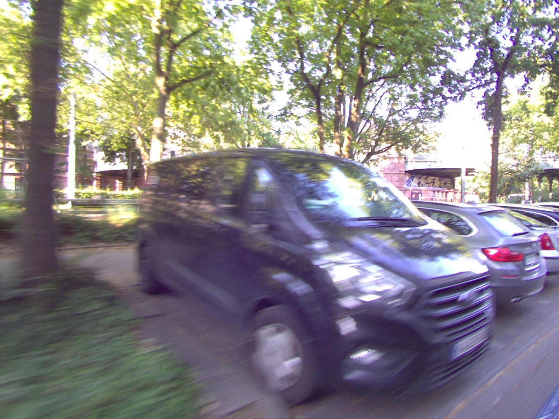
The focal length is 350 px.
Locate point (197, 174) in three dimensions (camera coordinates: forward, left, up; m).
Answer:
(3.96, 0.92, 0.38)

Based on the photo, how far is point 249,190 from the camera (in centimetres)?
301

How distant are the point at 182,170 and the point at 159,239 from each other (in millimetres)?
1022

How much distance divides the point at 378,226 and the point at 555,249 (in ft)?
16.1

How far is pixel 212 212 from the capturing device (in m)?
3.45

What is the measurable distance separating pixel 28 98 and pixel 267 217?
9.24 ft

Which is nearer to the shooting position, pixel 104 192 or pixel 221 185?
pixel 221 185

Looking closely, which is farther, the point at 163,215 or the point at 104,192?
the point at 104,192

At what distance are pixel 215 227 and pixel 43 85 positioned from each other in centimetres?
225

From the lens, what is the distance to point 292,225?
8.41 ft

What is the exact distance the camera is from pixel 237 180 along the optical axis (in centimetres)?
364

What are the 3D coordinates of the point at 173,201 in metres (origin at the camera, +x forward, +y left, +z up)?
(4.30, 1.28, 0.09)

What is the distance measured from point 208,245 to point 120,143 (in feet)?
132

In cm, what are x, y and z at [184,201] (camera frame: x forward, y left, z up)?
(405, 109, 9)

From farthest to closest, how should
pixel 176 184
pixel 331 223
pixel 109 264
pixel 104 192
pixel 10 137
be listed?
pixel 10 137
pixel 104 192
pixel 109 264
pixel 176 184
pixel 331 223

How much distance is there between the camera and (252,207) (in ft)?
9.01

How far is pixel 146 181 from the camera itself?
218 inches

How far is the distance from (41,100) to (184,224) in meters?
1.83

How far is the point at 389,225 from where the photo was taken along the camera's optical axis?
8.58 ft

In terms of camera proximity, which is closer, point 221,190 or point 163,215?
point 221,190

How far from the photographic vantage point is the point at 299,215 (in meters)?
2.56

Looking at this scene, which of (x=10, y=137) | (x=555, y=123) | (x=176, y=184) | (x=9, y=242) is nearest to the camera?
(x=176, y=184)

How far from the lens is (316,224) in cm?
241
